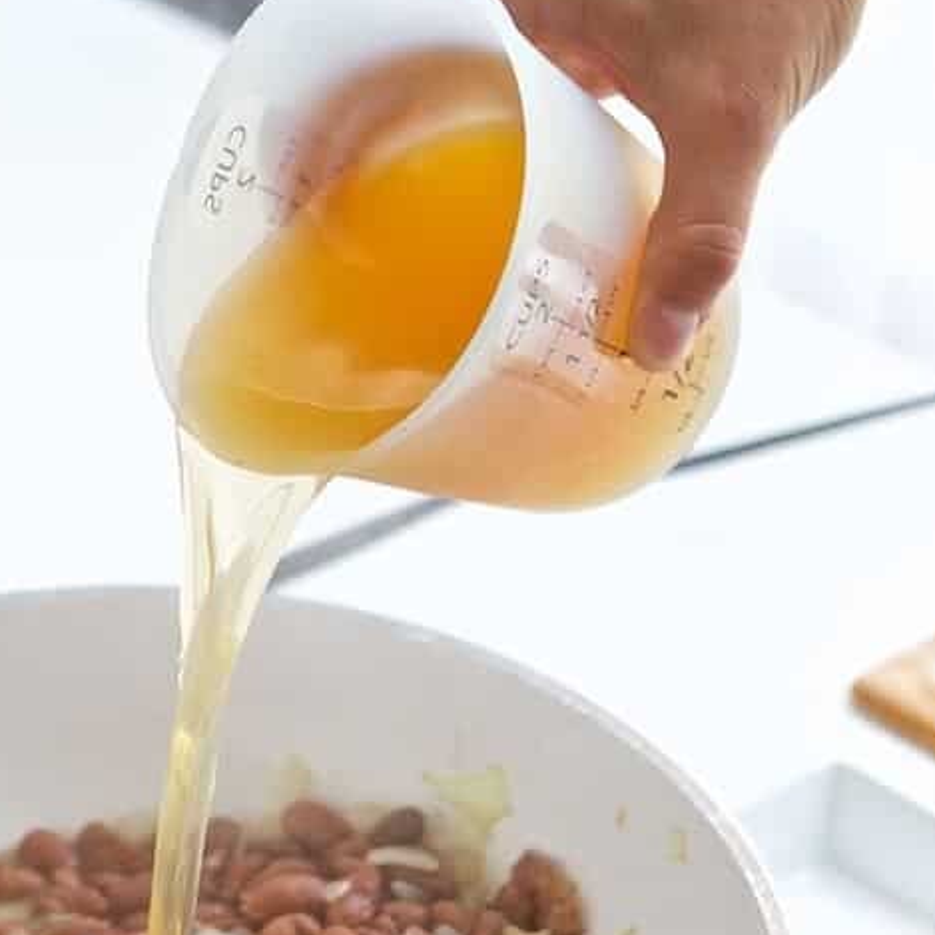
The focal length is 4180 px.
<question>Please tell me the depth of the plastic measuring cup at (x=551, y=278) as seen from the camera. Answer in centimeters. Roughly is fine. Spell it out.</question>
<answer>eighty centimetres</answer>
<question>How far into the scene is the spot at pixel (x=461, y=908), counting from the camera (centimeters)? Roughly is fine. Spell it out.</question>
<answer>ninety-five centimetres</answer>
<question>how far between the white square dish at (x=876, y=896) and the plastic measuring cup at (x=551, y=278)
Answer in centimeters. Roughly is fine. Spell it out.</question>
<answer>twenty-five centimetres</answer>
<question>Need depth of the white square dish at (x=876, y=896) from the camera. Answer in centimeters. Roughly is fine. Spell it out.</question>
<answer>ninety-nine centimetres</answer>
<question>Compute the norm of the vector from the spot at pixel (x=308, y=323) to the spot at pixel (x=104, y=870). Answer in centimeters. Roughly is fine. Spell it out.</question>
<answer>seventeen centimetres</answer>
<question>need distance the spot at pixel (x=461, y=908) to the spot at pixel (x=48, y=890)
Answer in centimeters. Roughly is fine. Spell it out.</question>
<answer>ten centimetres</answer>
<question>What's the camera's distance to the spot at pixel (x=308, y=323) (centimeters)? Roughly is fine. Spell it out.</question>
<answer>eighty-five centimetres</answer>
<question>The spot at pixel (x=48, y=890) closer than 60 centimetres to the lens? (yes/no)</question>
<answer>no</answer>
